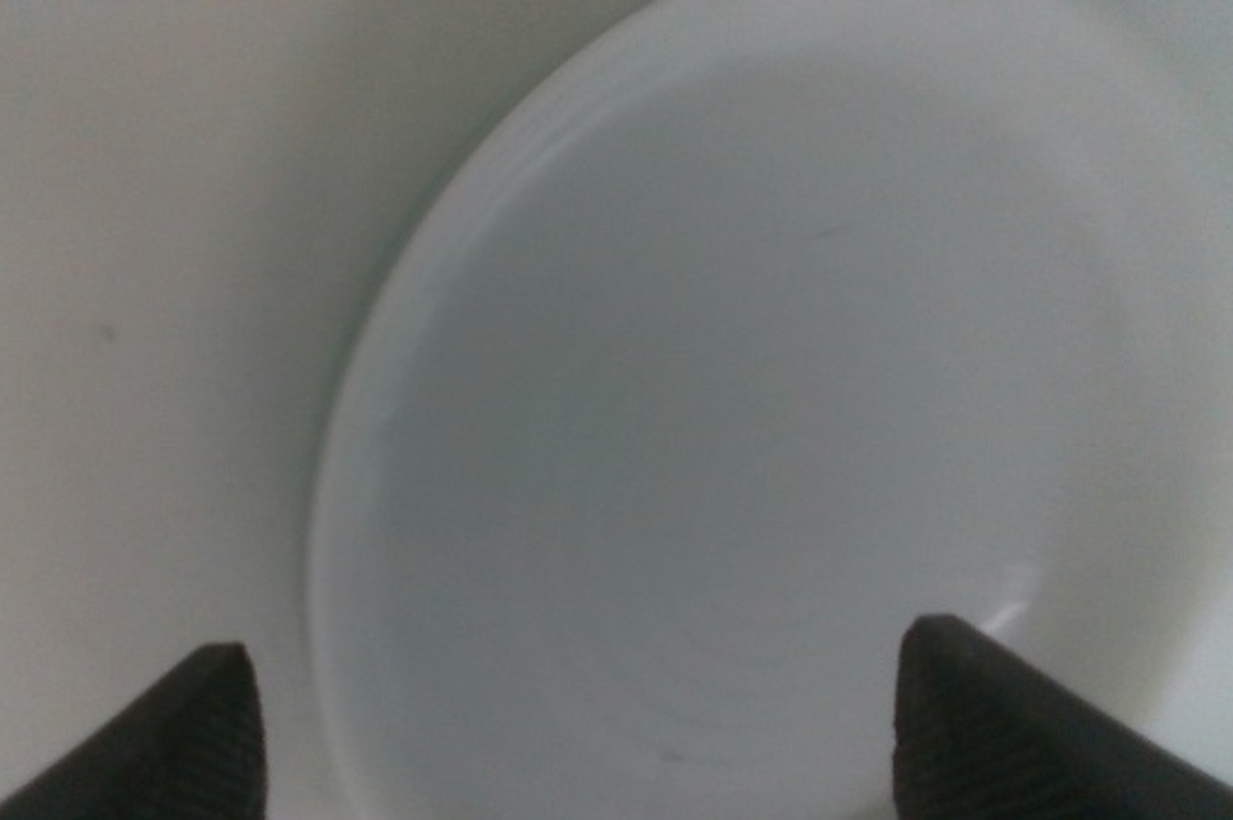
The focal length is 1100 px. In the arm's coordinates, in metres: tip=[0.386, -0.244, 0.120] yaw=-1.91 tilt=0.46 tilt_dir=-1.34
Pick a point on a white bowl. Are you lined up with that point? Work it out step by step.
White bowl: pixel (748, 437)
Where the gripper would land: (407, 553)
Error right in the image ≈ 0.068 m
Error up in the image ≈ 0.014 m
Image right, in the arm's axes = (cos(yaw), sin(yaw)) = (cos(-1.91), sin(-1.91)) = (-0.333, -0.943)
Image up, in the arm's axes = (-sin(yaw), cos(yaw)) = (0.943, -0.333)
Move = error right × image right + error up × image up = 0.068 × (-0.333, -0.943) + 0.014 × (0.943, -0.333) = (-0.009, -0.069) m
Goal = tip + move = (0.386, -0.244) + (-0.009, -0.069) = (0.377, -0.313) m
Distance to move = √((-0.009)² + (-0.069)²) = 0.070 m
Lined up (within 0.02 m)? 0.070 ≥ 0.02, so no
